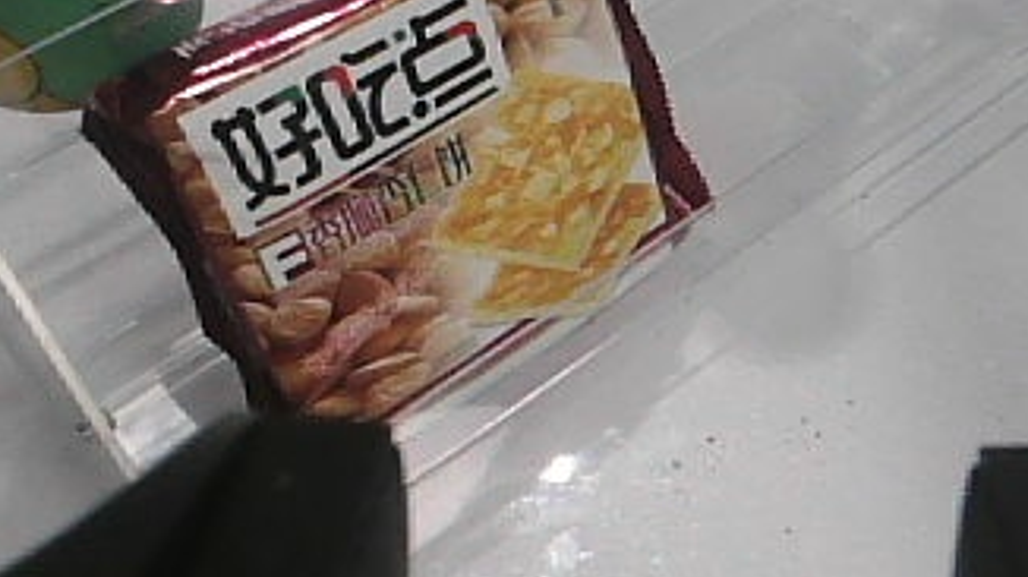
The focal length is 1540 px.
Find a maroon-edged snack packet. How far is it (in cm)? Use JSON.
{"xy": [408, 162], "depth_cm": 38.0}
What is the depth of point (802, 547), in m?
0.41
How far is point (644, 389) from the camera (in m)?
0.44
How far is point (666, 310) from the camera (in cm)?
45.7
